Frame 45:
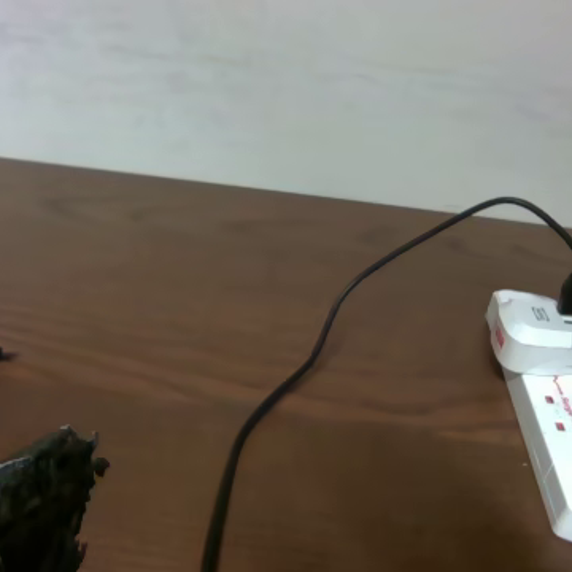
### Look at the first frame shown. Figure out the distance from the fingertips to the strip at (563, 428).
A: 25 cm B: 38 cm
A

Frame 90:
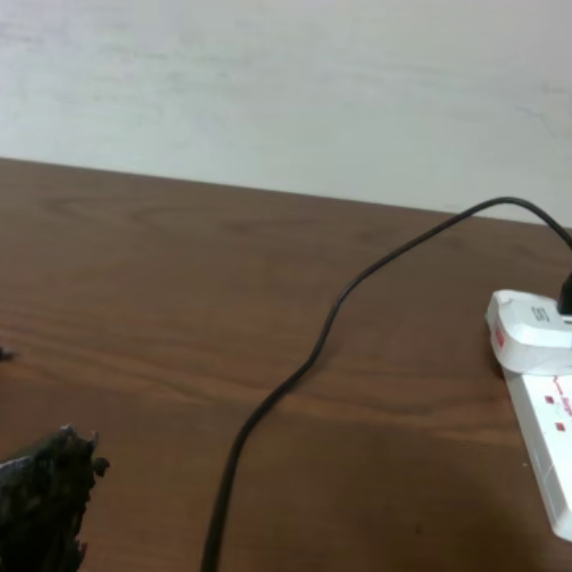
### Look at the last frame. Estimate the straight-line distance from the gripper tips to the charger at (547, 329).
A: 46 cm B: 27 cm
B

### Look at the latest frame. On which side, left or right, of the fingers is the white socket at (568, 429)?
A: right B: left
A

